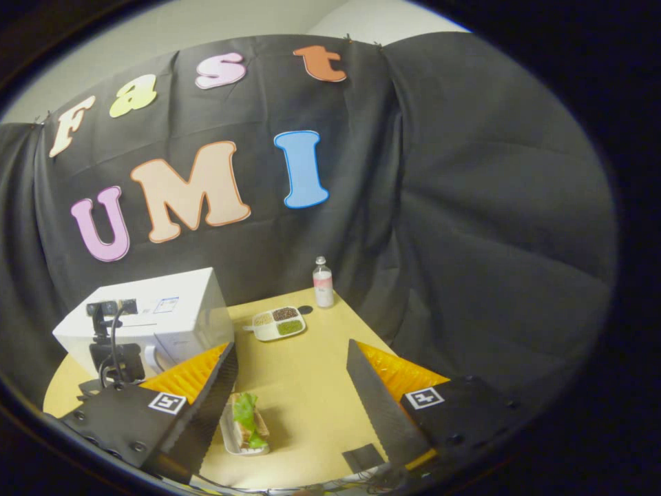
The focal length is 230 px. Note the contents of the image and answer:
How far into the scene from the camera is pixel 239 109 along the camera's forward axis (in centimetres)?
56.1

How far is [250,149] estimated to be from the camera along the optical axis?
2.034ft

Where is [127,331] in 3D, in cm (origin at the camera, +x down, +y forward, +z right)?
(18.0, 24.5, -36.8)

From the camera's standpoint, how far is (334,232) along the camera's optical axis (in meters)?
0.819

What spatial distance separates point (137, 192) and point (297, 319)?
2.428 feet

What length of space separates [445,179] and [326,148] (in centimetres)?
44.4

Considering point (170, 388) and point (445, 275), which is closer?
point (170, 388)

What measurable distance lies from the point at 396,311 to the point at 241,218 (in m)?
0.820

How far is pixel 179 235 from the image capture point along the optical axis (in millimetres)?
612

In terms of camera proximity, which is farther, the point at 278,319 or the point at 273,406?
the point at 278,319

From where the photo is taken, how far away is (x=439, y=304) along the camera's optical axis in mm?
779

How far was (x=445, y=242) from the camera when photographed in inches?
28.32

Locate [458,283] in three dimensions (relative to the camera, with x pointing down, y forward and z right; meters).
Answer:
(0.136, 0.688, 0.469)

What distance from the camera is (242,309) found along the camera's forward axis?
753 mm

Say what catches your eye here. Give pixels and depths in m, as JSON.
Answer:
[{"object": "table", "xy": [303, 386], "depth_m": 0.407}]

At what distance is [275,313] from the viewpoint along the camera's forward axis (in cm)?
70.1

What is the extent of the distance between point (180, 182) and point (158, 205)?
0.121 metres
